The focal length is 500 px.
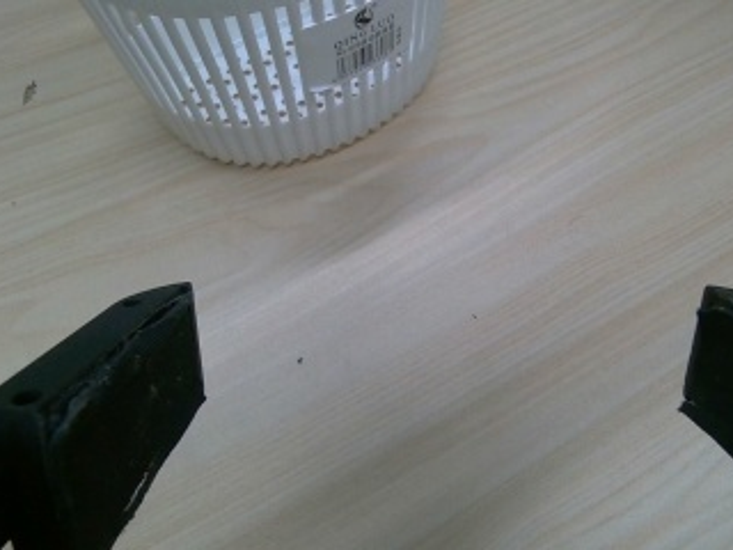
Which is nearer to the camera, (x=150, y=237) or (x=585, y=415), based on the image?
(x=585, y=415)

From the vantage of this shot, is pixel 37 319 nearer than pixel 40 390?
No

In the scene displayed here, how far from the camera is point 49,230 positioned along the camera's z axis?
0.230 meters

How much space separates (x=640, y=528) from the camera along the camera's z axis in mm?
162

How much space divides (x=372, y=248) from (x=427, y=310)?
0.037 metres

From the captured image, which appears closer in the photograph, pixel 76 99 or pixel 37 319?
pixel 37 319

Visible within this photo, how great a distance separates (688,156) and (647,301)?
0.276 ft

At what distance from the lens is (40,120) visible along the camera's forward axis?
26.0cm

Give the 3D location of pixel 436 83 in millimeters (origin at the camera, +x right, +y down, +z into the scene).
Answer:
(37, -100, 258)

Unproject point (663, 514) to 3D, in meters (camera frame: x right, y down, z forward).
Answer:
(0.102, 0.082, 0.163)

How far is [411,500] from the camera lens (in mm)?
171

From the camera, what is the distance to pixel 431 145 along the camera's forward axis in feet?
0.786

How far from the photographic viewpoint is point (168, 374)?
0.082 meters

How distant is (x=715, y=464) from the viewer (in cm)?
16.9

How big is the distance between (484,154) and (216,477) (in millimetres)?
179

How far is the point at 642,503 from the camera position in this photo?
165mm

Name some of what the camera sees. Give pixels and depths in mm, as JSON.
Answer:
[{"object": "basket", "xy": [266, 79], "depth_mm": 187}]

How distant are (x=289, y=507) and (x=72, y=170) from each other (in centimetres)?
18.7
